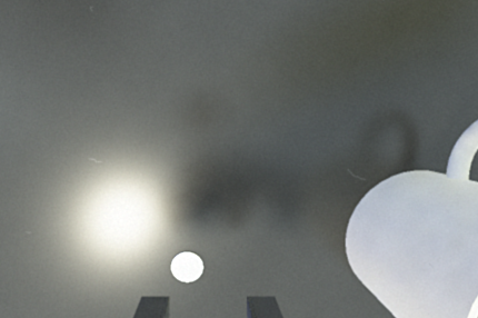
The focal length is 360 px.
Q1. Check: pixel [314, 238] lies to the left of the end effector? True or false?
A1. false

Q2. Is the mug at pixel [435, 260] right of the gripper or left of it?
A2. right

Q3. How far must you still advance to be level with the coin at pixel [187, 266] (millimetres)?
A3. 62 mm

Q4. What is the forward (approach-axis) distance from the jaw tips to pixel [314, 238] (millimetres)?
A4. 65 mm

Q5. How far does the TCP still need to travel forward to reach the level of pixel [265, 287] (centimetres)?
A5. 6.6 cm

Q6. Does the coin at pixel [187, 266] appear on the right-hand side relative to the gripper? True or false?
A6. false

